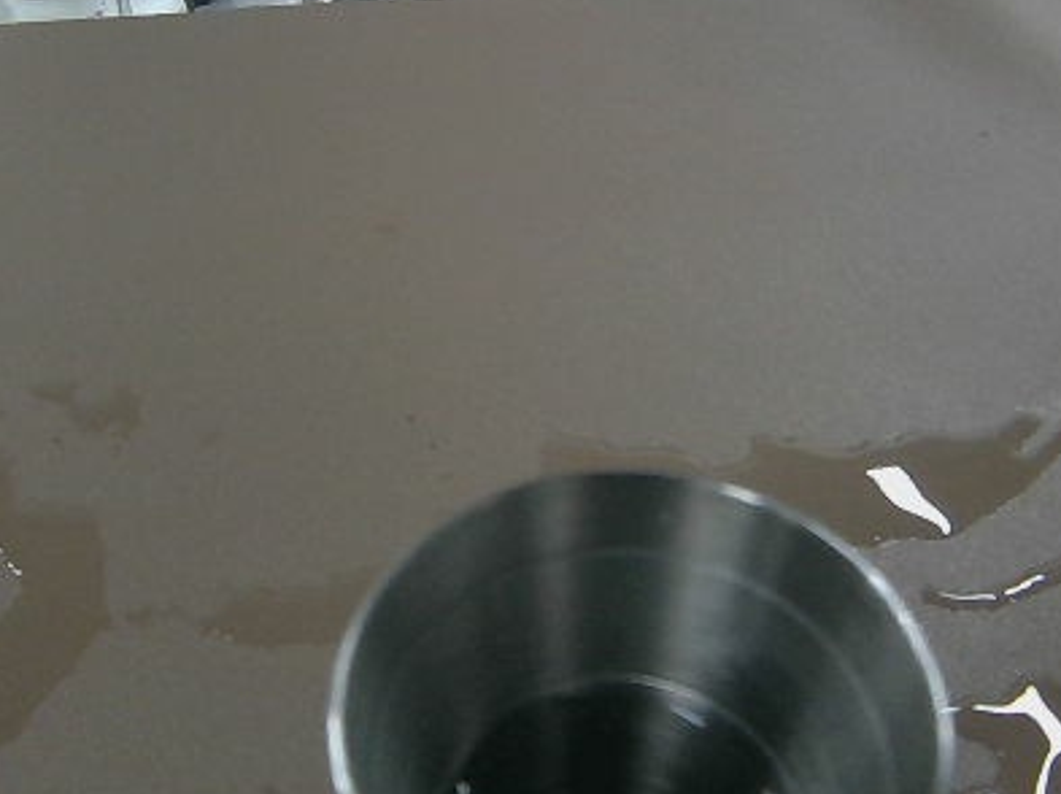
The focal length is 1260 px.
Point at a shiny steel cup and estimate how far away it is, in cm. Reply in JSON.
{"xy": [627, 690], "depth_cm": 20.7}
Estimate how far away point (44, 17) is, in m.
0.498
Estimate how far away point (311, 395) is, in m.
0.296
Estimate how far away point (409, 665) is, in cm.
18.8
